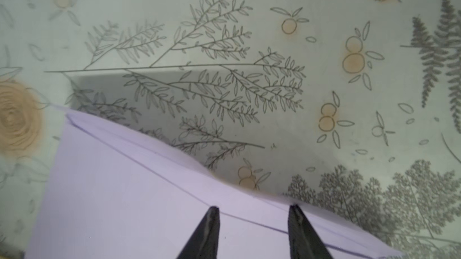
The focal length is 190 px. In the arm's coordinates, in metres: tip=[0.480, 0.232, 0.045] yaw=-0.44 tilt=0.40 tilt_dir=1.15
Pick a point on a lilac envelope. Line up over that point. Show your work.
Lilac envelope: pixel (130, 194)
Where the gripper would land: (255, 192)
Error right in the picture ~ -0.079 m
Error up in the picture ~ -0.003 m
Picture right, in the arm's axes = (cos(yaw), sin(yaw)) = (cos(-0.44), sin(-0.44)) = (0.905, -0.426)
Picture up, in the arm's axes = (-sin(yaw), cos(yaw)) = (0.426, 0.905)
Move = error right * picture right + error up * picture up = -0.079 * (0.905, -0.426) + (-0.003) * (0.426, 0.905) = (-0.073, 0.031) m
Goal = tip + move = (0.480, 0.232) + (-0.073, 0.031) = (0.407, 0.263) m
Distance to move = sqrt((-0.073)**2 + 0.031**2) = 0.079 m
Lined up before moving (within 0.02 m)? 0.079 >= 0.02, so no
